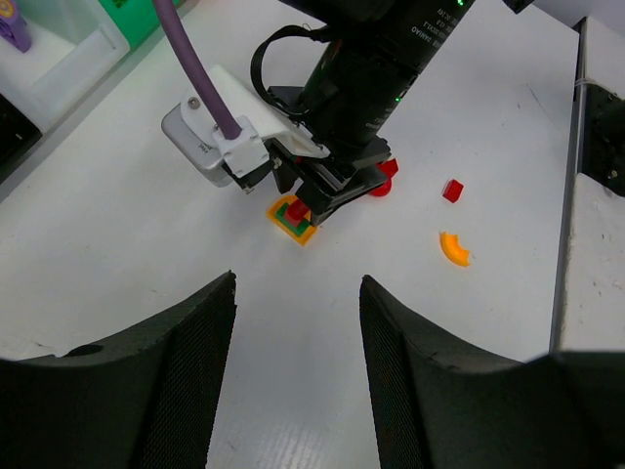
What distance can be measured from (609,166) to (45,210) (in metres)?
0.688

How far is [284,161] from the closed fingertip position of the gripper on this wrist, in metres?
0.104

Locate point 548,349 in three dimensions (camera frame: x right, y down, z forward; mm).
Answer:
(255, 121, 406)

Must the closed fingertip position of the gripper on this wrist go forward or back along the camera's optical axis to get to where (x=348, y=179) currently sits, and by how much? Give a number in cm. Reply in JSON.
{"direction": "forward", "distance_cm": 8.2}

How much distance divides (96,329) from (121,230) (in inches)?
3.32

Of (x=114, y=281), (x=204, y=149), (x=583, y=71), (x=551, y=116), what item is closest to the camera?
(x=204, y=149)

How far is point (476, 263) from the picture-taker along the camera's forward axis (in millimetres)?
421

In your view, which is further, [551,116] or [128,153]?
[551,116]

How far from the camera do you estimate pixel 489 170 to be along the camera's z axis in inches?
18.97

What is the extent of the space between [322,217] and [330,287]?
7.8 cm

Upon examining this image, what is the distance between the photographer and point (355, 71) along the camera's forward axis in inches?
8.29

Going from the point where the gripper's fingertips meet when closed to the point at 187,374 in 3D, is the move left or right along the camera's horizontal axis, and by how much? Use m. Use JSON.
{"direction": "left", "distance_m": 0.025}

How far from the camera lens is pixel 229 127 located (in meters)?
0.168

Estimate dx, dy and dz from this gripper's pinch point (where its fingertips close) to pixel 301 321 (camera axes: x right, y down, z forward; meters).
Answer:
(-0.003, 0.058, 0.191)

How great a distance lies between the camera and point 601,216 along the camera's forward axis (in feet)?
1.658

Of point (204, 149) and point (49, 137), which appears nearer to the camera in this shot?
point (204, 149)

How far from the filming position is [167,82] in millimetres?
394

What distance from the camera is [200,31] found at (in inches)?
16.98

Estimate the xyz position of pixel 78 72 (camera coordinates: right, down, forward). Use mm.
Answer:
(-202, -142, 328)

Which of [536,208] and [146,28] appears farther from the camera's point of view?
[536,208]

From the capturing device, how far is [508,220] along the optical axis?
1.507 feet

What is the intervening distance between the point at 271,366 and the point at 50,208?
0.227m

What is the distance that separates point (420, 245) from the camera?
40.8cm

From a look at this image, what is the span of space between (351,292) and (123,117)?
27.5 cm

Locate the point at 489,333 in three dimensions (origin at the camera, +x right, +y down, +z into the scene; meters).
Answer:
(0.185, 0.100, 0.392)

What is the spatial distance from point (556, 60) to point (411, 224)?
45.8 centimetres

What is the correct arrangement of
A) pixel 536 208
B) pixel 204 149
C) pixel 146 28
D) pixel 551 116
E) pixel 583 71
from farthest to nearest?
1. pixel 583 71
2. pixel 551 116
3. pixel 536 208
4. pixel 146 28
5. pixel 204 149
